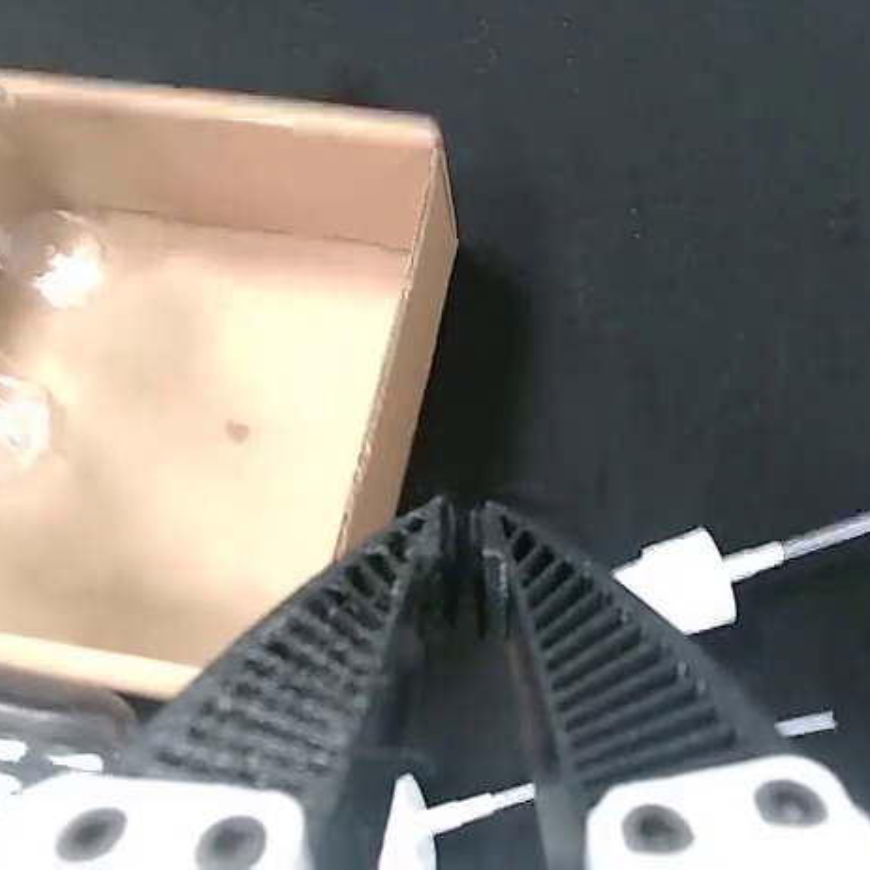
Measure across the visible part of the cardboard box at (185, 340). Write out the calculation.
Actual size ~ 15.5 cm
Opposite edges: (144, 692), (214, 95)
Apparent size = sqrt((214 - 144)**2 + (692 - 95)**2) = 601 px
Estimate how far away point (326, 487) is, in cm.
24.2
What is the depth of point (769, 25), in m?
0.302
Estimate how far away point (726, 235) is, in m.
0.268
